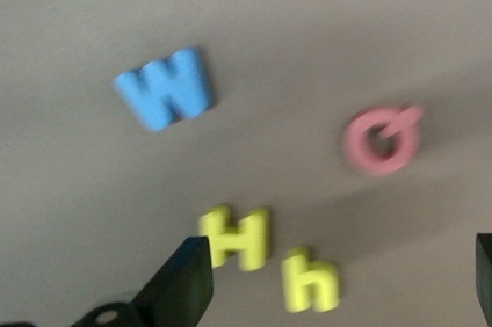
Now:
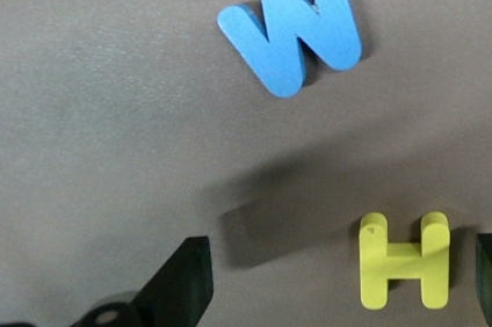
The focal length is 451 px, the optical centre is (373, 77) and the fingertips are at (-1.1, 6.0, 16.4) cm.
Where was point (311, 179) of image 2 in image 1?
[171, 182]
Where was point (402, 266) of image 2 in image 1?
[231, 241]
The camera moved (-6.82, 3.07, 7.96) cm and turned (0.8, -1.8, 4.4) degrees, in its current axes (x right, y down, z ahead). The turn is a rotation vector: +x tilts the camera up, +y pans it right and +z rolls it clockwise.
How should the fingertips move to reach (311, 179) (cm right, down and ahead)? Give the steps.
Match in image 1: (171, 182)
Lens distortion: small
With the camera's turn undone = (171, 182) rotated by (-0.8, 1.8, -4.4) degrees = (196, 202)
Disparity in x = 196 − 311 = -115 px
Pixels from centre = 196 − 373 = -177 px
Depth = (focal length × move right − pixels from centre × move ahead) / disparity = (451 × (-6.82) − (-177) × 7.96) / (-115) = (-3075.82 − (-1408.92)) / (-115) = -1666.9 / (-115) = 14.5 cm
Right of the camera = (x − centre x) × depth / focal length = (311 − 373) × 14.5 / 451 = -2.0 cm
Down from the camera = (y − centre y) × depth / focal length = (179 − 77) × 14.5 / 451 = 3.3 cm
Offset = (right, down, depth) − fingertips = (-2.0, 3.3, 14.5) − (-1.1, 6.0, 16.4) = (-0.9, -2.7, -1.9) cm
Would closing now pinch that exact spot? no
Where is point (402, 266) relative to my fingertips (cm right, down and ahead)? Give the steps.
Match in image 1: (231, 241)
Lens distortion: small
With the camera's turn undone = (231, 241) rotated by (-0.8, 1.8, -4.4) degrees = (259, 257)
Disparity in x = 259 − 402 = -143 px
Pixels from centre = 259 − 373 = -114 px
Depth = (focal length × move right − pixels from centre × move ahead) / disparity = (451 × (-6.82) − (-114) × 7.96) / (-143) = (-3075.82 − (-907.44)) / (-143) = -2168.38 / (-143) = 15.2 cm
Right of the camera = (x − centre x) × depth / focal length = (402 − 373) × 15.2 / 451 = 1.0 cm
Down from the camera = (y − centre y) × depth / focal length = (266 − 77) × 15.2 / 451 = 6.4 cm
Offset = (right, down, depth) − fingertips = (1.0, 6.4, 15.2) − (-1.1, 6.0, 16.4) = (2.1, 0.4, -1.2) cm
Would closing now pinch that exact spot? maybe
